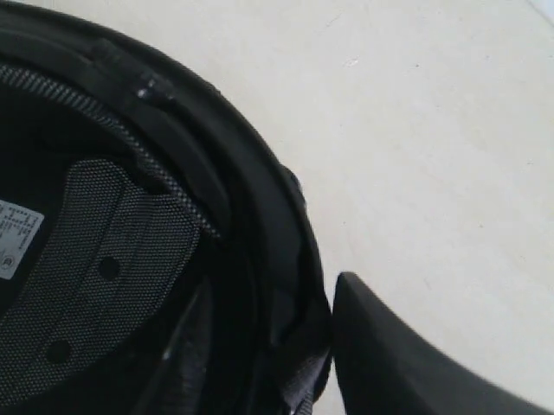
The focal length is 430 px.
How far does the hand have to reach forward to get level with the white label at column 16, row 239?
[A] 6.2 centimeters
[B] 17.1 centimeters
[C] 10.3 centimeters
C

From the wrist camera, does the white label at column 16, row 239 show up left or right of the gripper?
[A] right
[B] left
B

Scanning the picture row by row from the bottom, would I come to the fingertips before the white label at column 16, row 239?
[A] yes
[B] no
A

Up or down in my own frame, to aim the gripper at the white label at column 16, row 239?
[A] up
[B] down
B

